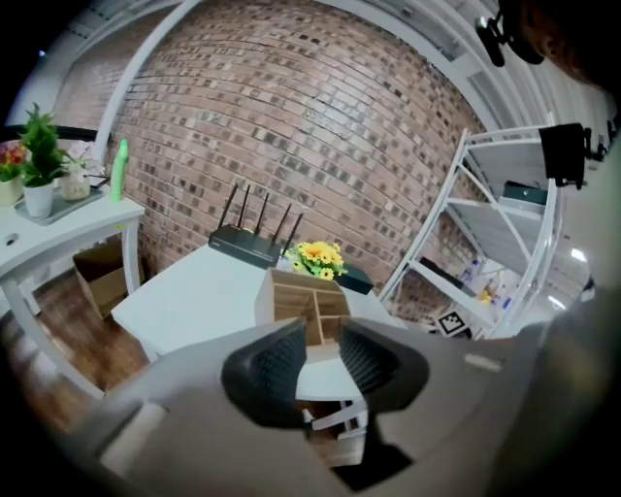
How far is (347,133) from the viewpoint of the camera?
1.871ft

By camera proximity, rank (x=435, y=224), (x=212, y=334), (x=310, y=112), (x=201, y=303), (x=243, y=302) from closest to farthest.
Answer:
(x=212, y=334) → (x=201, y=303) → (x=243, y=302) → (x=310, y=112) → (x=435, y=224)

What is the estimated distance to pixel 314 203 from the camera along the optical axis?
66.5cm

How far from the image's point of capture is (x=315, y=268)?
1.379 feet

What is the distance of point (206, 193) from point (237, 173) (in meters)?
0.188

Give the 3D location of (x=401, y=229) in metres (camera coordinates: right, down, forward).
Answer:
(0.489, -0.099, 0.750)

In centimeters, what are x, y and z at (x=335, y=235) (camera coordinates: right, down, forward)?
(10.6, -5.9, 72.4)

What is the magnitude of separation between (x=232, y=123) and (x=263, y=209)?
1.461 ft

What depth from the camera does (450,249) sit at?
0.834 metres

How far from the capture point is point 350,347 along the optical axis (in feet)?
0.306

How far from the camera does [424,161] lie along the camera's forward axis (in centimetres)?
63.2

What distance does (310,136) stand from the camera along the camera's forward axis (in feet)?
1.848

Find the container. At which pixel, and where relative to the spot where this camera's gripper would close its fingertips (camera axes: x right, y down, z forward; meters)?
(306, 307), offset (-0.025, 0.079, 0.199)

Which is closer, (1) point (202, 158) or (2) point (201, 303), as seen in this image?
(2) point (201, 303)

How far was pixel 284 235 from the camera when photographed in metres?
0.700

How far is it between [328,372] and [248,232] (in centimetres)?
55.1

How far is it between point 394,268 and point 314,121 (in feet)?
2.943

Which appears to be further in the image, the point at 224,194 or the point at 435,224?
the point at 435,224
